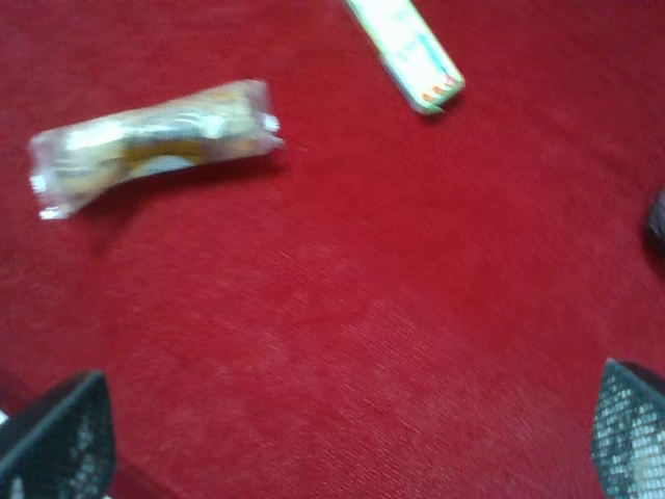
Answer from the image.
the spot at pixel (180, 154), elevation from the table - 2.4 cm
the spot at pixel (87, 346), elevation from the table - 0.0 cm
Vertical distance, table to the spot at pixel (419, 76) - 1.7 cm
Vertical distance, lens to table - 38.1 cm
